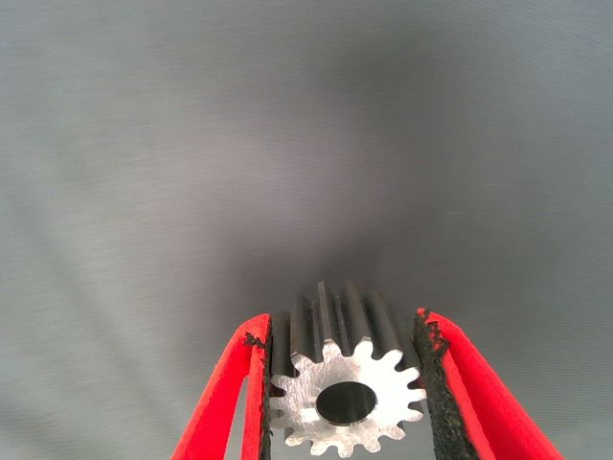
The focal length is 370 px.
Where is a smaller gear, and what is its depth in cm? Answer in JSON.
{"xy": [347, 388], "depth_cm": 8.6}
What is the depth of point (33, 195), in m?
0.101
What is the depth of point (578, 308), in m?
0.134
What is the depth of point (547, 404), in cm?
14.4
